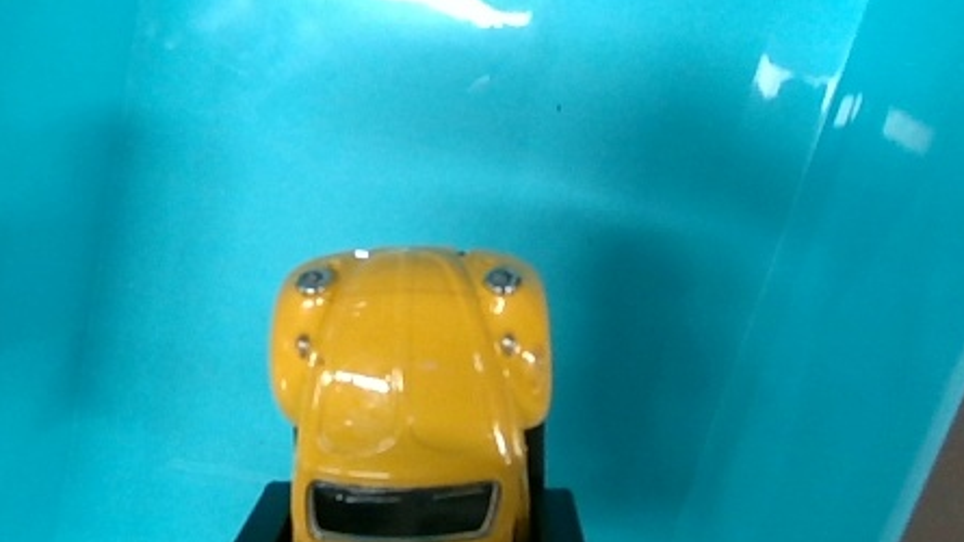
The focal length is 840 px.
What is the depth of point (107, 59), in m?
0.25
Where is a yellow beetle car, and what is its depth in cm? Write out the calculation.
Position in the image: (412, 350)
Endpoints: (293, 502), (529, 502)
Size in pixels = 529 - 293 = 236 px
True size: about 3.6 cm
Distance from the camera = focal length * true size / size in pixels = 840 * 3.6 / 236 = 12.8 cm
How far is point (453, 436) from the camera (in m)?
0.12
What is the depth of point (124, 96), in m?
0.27
